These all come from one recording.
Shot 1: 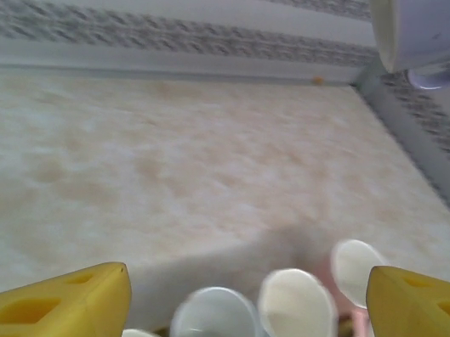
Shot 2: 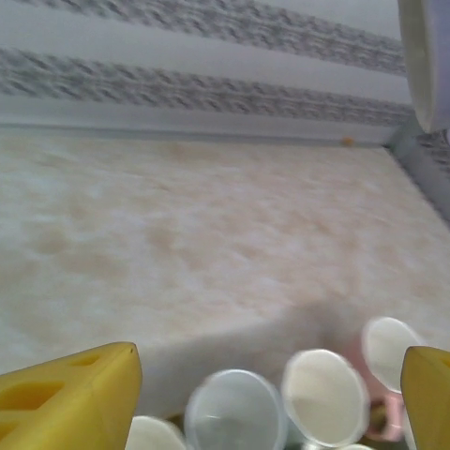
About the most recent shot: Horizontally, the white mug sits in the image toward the right.
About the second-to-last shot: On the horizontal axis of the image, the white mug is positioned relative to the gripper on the right.
